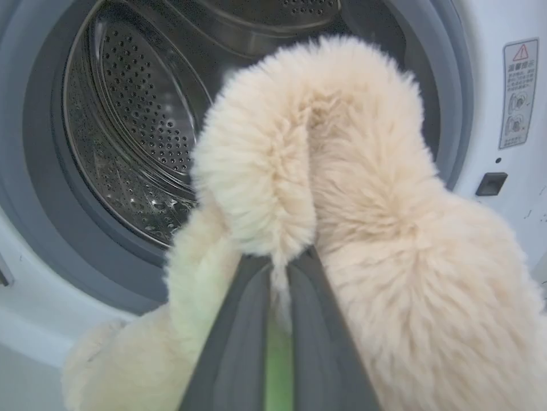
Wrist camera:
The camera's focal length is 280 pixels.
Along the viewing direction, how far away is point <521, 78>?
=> Approx. 0.184 m.
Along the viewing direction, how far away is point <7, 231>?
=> Approx. 0.206 m.
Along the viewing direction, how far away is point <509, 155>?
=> Approx. 0.221 m.
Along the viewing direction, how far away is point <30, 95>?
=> Approx. 0.165 m.
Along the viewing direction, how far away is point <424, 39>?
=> Approx. 0.162 m.
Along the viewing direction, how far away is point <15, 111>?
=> Approx. 0.159 m.
